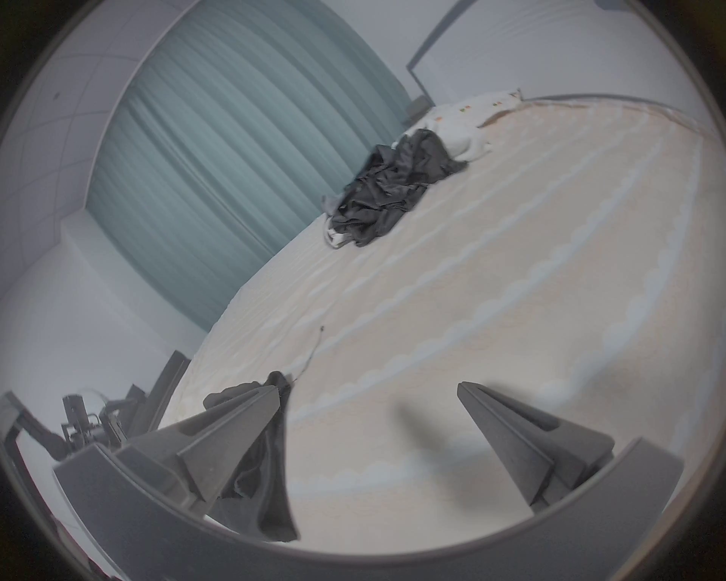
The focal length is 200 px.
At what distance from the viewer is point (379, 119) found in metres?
1.18

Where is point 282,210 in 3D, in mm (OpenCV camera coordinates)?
(-672, -675, 1508)

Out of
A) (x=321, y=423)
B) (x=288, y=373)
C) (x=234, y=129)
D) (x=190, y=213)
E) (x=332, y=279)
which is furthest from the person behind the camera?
(x=190, y=213)

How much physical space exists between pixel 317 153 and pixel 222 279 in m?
1.55

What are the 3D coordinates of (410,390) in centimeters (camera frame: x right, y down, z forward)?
(3.5, 7.4, 13.5)

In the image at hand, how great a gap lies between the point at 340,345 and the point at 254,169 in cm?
170.4

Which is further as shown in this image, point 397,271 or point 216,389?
point 216,389

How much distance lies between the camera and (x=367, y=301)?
246 millimetres

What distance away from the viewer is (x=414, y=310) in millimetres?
186

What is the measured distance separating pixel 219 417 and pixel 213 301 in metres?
2.53

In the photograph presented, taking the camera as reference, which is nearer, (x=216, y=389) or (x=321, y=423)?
(x=321, y=423)

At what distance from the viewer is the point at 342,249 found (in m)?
0.45

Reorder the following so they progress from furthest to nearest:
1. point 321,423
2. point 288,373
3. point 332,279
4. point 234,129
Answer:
1. point 234,129
2. point 332,279
3. point 288,373
4. point 321,423

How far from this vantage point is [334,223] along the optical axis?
14.44 inches

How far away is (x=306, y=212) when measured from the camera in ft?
5.06

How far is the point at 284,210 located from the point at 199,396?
1.47m

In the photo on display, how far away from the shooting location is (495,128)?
0.40 metres

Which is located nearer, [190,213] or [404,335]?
[404,335]

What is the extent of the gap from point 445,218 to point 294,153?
1.52 metres

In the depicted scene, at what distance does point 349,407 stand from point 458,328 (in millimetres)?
114

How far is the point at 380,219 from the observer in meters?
0.35

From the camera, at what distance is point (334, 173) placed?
1.39 meters

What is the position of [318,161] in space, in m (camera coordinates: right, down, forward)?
(-0.343, -0.998, 1.324)
